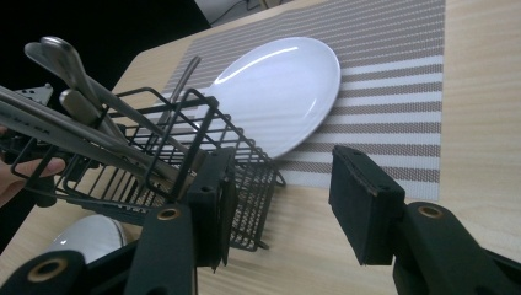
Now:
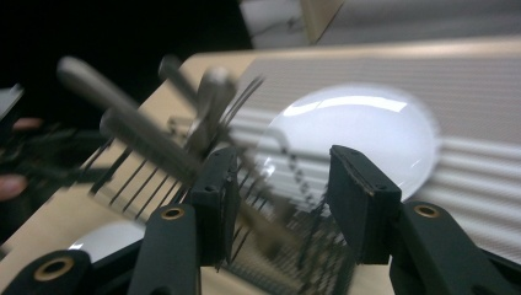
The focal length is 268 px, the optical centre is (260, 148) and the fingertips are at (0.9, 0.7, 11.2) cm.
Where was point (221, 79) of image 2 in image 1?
[56, 43]
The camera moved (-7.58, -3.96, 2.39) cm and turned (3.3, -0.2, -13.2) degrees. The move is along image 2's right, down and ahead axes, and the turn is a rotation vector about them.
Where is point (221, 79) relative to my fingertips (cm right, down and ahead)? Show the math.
In image 1: (56, 43)
Lens distortion: small
Without the rotation = (56, 43) rotated by (-3.3, 0.2, 13.2) degrees = (89, 18)
Parallax in x = 89 - 221 = -132 px
Pixels from centre = 89 - 260 = -171 px
Depth = (focal length × move right - pixels from centre × move ahead) / parallax = (268 × (-7.58) - (-171) × 2.39) / (-132) = (-2031.44 - (-408.69)) / (-132) = -1622.75 / (-132) = 12.3 cm
Right of the camera = (x - centre x) × depth / focal length = (221 - 260) × 12.3 / 268 = -1.8 cm
Down from the camera = (y - centre y) × depth / focal length = (79 - 148) × 12.3 / 268 = -3.2 cm
From the fingertips = (right, down, depth) - fingertips = (-1.8, -3.2, 12.3) - (0.9, 0.7, 11.2) = (-2.7, -3.9, 1.1) cm
Between the fingers? no
